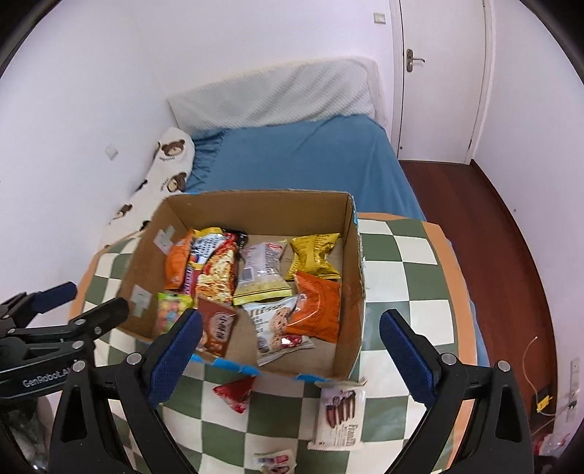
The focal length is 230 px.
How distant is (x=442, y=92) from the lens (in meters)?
1.118

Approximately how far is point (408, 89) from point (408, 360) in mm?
1831

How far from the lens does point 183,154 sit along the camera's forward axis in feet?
4.068

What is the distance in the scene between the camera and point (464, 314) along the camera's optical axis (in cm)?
27.7

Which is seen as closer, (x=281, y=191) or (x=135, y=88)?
(x=281, y=191)

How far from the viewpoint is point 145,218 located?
97.3 cm

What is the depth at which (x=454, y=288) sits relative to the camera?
12.21 inches

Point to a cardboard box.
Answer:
[350, 276]

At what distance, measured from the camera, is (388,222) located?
1.468 feet

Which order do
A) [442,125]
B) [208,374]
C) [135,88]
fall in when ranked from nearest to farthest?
[208,374] → [135,88] → [442,125]

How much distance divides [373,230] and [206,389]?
415 millimetres

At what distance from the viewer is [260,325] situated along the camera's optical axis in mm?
288

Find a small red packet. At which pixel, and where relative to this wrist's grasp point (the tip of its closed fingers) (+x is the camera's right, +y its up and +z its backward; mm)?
(235, 391), offset (-80, -172, -143)

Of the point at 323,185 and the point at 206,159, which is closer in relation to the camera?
the point at 323,185

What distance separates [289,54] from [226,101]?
56.7cm

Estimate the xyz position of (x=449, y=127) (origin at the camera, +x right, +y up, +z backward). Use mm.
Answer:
(1348, 1016, -1345)

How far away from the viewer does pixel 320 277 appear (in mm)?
337

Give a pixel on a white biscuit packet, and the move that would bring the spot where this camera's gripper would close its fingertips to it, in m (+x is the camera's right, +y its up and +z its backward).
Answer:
(339, 415), offset (0.067, -0.197, -0.115)

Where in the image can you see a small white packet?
(275, 460)

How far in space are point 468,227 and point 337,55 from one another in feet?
4.851

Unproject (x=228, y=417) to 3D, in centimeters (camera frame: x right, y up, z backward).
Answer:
(-9.3, -25.6, -25.8)
